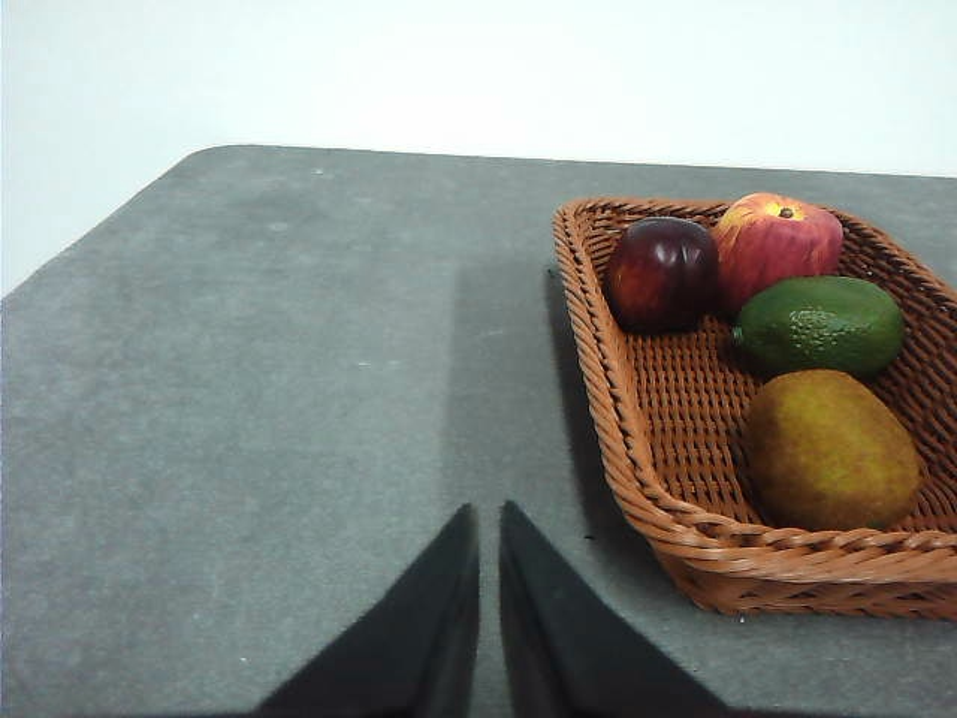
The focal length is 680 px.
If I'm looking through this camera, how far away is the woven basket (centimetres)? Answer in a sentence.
Looking through the camera, the woven basket is about 20.3 centimetres away.
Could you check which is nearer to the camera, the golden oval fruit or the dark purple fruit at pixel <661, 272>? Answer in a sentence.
Checking the golden oval fruit against the dark purple fruit at pixel <661, 272>, the one with less depth is the golden oval fruit.
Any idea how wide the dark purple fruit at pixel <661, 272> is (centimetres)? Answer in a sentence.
The width of the dark purple fruit at pixel <661, 272> is 6.1 centimetres.
